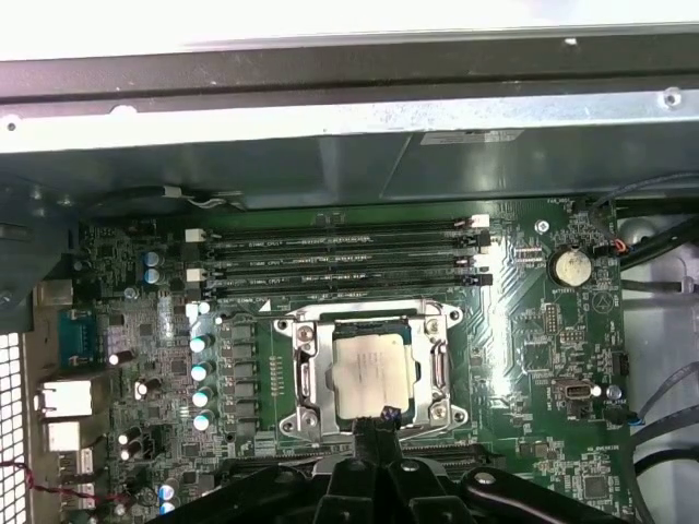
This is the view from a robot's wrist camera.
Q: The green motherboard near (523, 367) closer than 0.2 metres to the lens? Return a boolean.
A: false
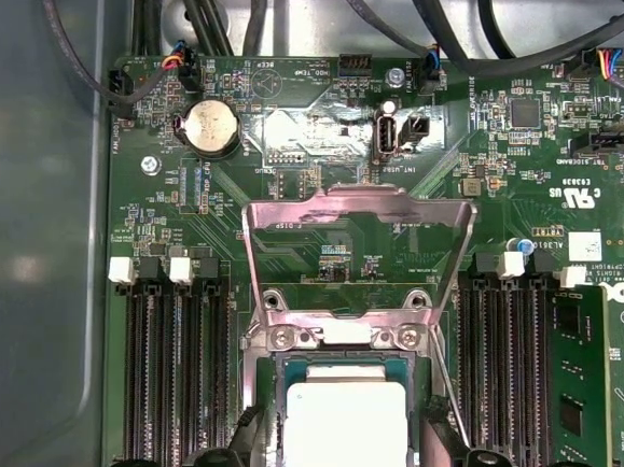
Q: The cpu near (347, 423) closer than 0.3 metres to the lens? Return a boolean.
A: true
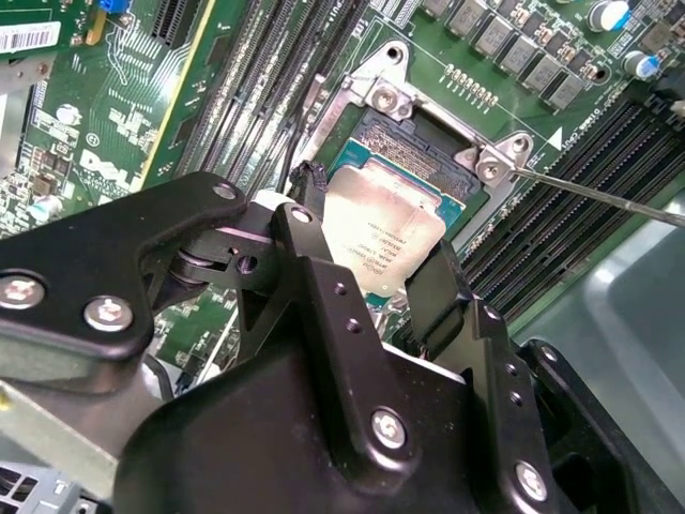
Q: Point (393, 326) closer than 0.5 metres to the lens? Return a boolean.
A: true
